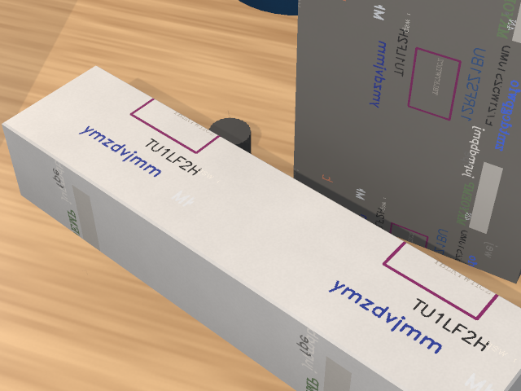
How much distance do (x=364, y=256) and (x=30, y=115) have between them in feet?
0.454

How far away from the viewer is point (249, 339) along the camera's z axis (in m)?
0.295

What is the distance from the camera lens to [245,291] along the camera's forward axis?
0.915 feet

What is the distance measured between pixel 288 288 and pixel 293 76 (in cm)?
16.3

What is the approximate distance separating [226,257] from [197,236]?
0.013 meters

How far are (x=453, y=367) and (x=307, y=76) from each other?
114mm

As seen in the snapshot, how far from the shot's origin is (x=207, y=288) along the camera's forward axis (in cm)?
29.5

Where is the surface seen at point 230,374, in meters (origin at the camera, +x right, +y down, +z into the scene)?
(-0.010, 0.060, 0.299)

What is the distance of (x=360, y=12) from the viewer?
0.284 meters

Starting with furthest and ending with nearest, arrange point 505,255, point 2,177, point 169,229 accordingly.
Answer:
point 2,177, point 505,255, point 169,229

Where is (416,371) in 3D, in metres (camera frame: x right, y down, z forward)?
(0.044, 0.050, 0.254)

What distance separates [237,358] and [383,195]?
0.081 m

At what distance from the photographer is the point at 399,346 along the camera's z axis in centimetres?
25.9

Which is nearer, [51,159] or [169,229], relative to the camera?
[169,229]

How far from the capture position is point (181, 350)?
12.04 inches

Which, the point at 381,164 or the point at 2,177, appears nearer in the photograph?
the point at 381,164

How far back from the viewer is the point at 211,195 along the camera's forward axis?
11.97 inches

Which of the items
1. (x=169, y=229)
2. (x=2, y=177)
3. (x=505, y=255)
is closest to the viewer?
(x=169, y=229)

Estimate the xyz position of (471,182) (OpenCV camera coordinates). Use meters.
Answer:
(0.072, -0.005, 0.305)

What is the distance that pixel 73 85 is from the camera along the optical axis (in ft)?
1.140

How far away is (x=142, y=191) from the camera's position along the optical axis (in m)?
0.305

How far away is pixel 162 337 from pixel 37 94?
0.151 metres

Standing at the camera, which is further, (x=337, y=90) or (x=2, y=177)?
(x=2, y=177)
